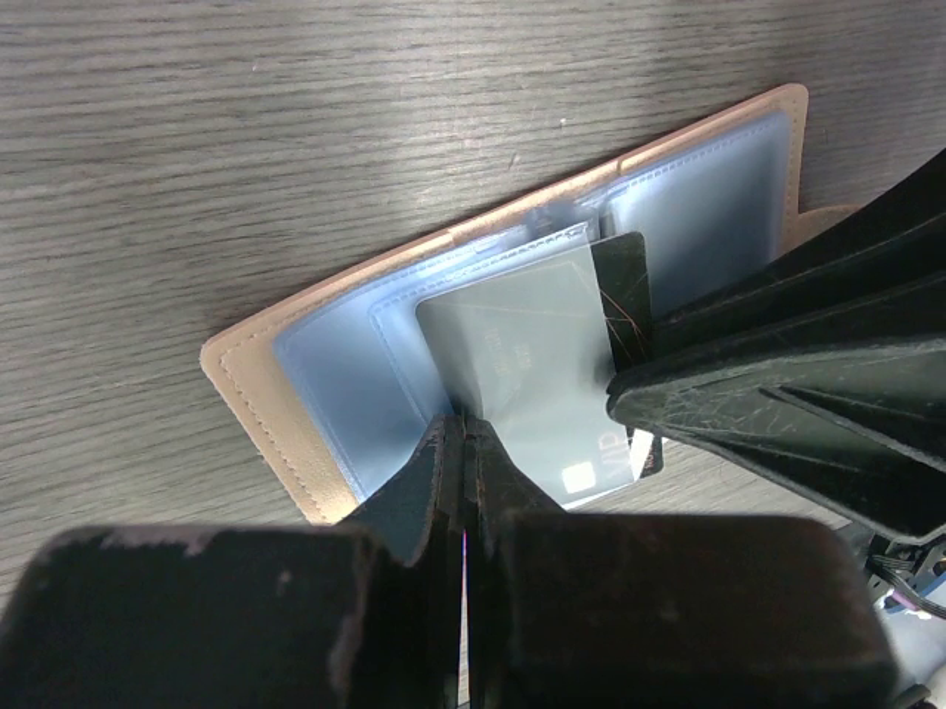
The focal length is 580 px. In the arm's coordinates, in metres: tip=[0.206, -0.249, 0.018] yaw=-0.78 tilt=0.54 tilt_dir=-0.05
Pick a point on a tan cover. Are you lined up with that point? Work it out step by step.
Tan cover: pixel (238, 361)
Spot straight below the gripper: (450, 413)
Offset right in the picture: about -0.049 m
Offset up in the picture: about 0.029 m
Picture right, in the arm's axes = (cos(yaw), sin(yaw)) = (cos(-0.78), sin(-0.78)) = (0.711, -0.703)
Picture up, in the arm's axes = (-sin(yaw), cos(yaw)) = (0.703, 0.711)
Move = offset right * picture right + offset up * picture up = -0.049 * (0.711, -0.703) + 0.029 * (0.703, 0.711) = (-0.014, 0.055) m
Target = tip + move = (0.206, -0.249) + (-0.014, 0.055) = (0.192, -0.194) m
Length of the move = sqrt((-0.014)^2 + 0.055^2) = 0.057 m
Lined up (within 0.02 m)? 0.057 >= 0.02, so no
